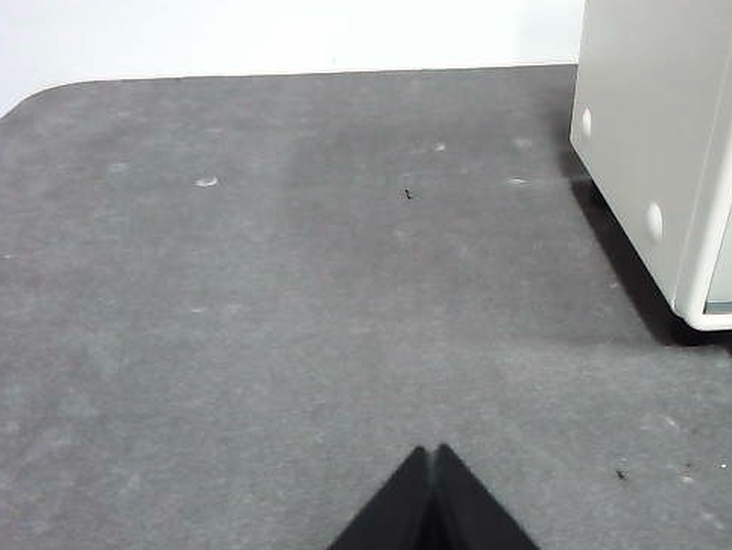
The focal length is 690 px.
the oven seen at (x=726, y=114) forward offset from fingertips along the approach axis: 0.156 m.
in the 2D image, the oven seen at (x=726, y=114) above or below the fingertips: Above.
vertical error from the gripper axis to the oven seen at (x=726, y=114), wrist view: Up: 0.045 m.
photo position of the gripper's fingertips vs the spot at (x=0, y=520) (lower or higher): Higher.
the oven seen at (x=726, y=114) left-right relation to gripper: Right.
